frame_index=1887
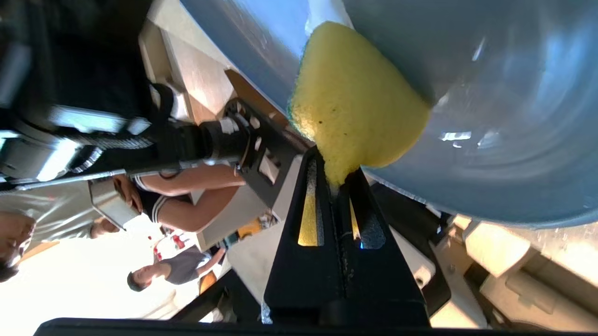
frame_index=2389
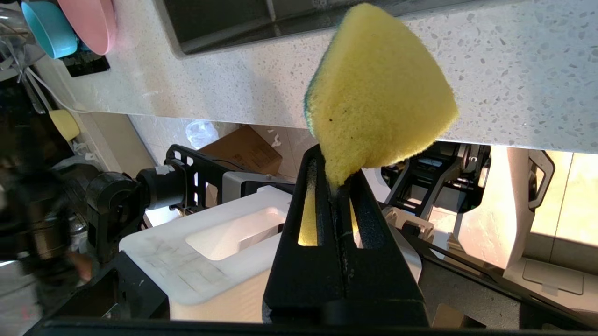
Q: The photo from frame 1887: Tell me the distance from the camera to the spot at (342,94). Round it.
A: 11 cm
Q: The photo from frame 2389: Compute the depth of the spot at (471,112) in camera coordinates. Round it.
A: 22 cm
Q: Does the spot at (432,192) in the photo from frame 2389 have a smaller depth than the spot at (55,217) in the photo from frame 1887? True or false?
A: true
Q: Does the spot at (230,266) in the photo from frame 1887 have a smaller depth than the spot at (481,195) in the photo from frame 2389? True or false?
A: true
